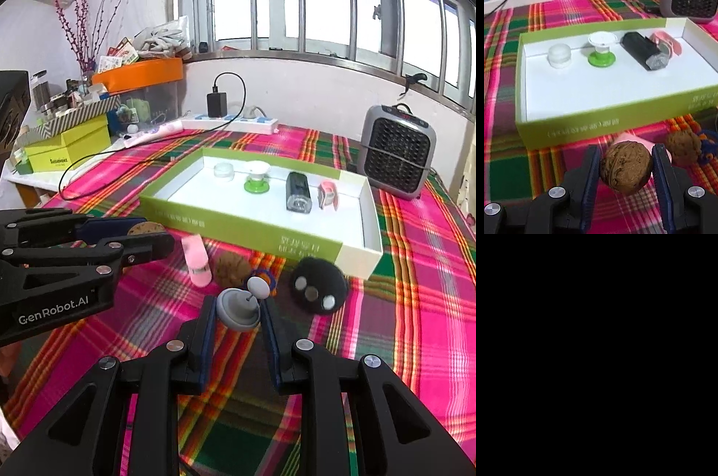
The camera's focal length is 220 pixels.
Taking depth into account, what's the distance between the pink tape holder @ [668, 41] and the green-and-white box @ [625, 125], in cm? -> 15.5
Find out if the pink tape holder @ [668, 41] is farther than 11 cm from the camera -> yep
How far do you reckon the black cylinder @ [646, 52] is from the green-footed cup @ [602, 51], in cm? -> 5.2
Along the viewing direction, how far away is the brown walnut @ [625, 167], in cm? -> 10.6
Estimate how far the brown walnut @ [625, 167] lies from the surface at [536, 154] in the physical scene. [cm] -> 9.9
Along the viewing direction, how far away is the green-and-white box @ [625, 125], in cm? -> 18.6
